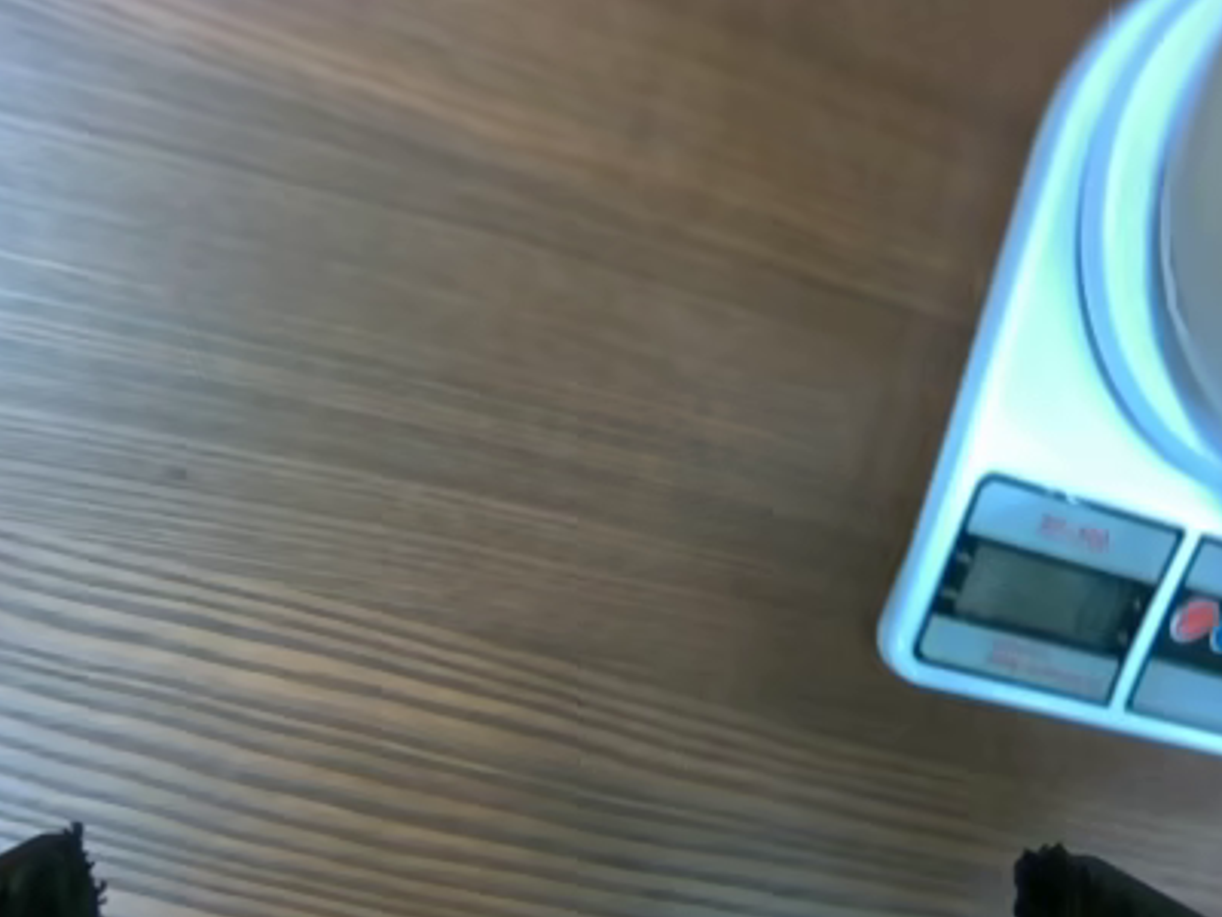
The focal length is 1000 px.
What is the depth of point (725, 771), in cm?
28.3
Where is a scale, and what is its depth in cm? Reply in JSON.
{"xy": [1144, 591], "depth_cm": 27.8}
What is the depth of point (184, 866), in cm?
25.8
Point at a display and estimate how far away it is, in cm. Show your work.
Position in the image: (1028, 591)
Endpoints: (1036, 631), (1055, 560)
Apparent span = sqrt((1055 - 1036)^2 + (631 - 560)^2) = 73 px
Actual span ≈ 2.0 cm
Depth = focal length * actual span / apparent span = 1000 * 2.0 / 73 = 27.4 cm
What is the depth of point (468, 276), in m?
0.249
